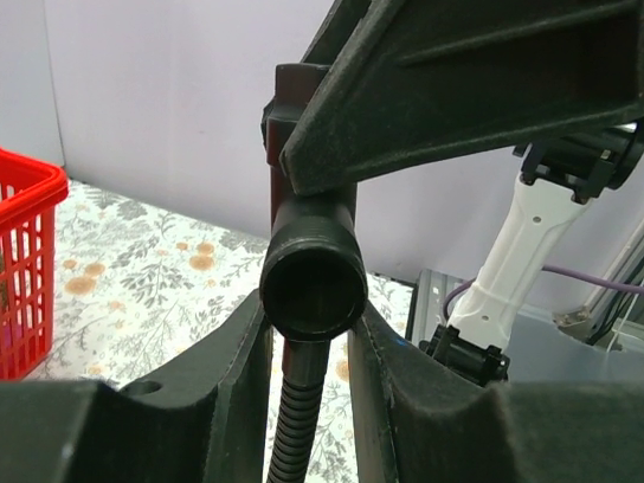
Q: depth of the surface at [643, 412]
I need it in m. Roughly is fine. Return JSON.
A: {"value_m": 0.03}
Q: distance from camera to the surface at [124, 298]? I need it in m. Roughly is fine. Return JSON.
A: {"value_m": 0.66}
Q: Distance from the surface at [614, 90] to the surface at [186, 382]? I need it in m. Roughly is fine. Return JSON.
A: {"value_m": 0.11}
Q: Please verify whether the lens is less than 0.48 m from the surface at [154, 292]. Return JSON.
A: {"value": false}
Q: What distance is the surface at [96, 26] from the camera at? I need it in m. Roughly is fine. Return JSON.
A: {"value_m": 0.77}
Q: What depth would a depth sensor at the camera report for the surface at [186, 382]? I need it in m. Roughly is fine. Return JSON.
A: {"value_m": 0.08}
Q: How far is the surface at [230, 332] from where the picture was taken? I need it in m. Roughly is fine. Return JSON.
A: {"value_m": 0.10}
